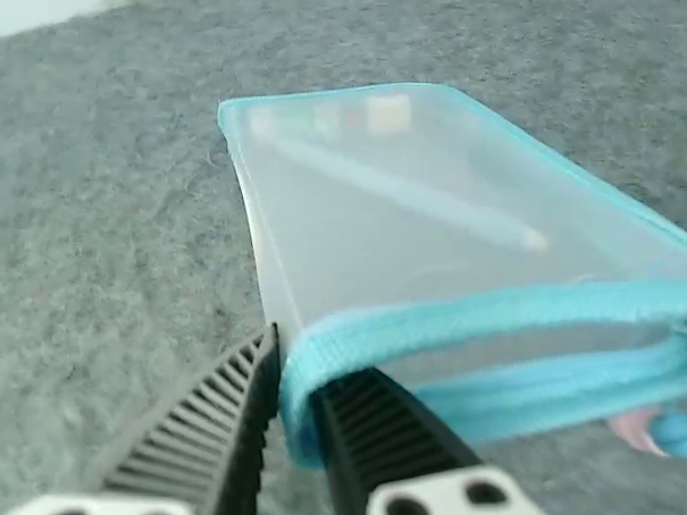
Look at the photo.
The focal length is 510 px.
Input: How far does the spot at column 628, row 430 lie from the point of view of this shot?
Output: About 0.182 m.
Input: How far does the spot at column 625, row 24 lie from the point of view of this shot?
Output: About 0.306 m.
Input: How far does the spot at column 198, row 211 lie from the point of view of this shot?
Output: About 0.252 m.
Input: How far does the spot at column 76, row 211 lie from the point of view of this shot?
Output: About 0.257 m.
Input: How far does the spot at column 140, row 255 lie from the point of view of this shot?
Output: About 0.239 m.
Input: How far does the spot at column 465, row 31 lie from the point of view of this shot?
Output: About 0.314 m.
